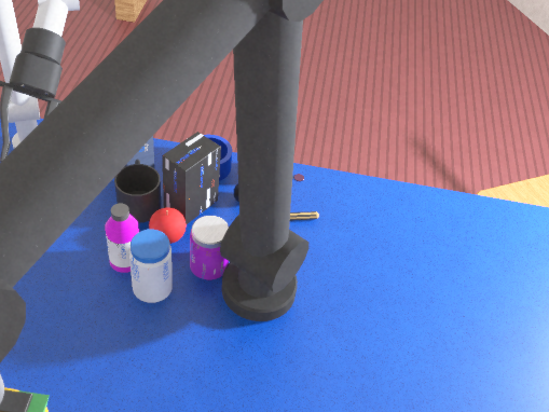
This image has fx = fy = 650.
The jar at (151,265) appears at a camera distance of 103.7cm.
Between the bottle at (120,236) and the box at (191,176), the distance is 17.1cm.
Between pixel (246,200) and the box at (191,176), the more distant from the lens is the box at (191,176).
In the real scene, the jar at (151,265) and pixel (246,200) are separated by 22.5cm, point to point.
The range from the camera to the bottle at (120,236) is 108.1cm.
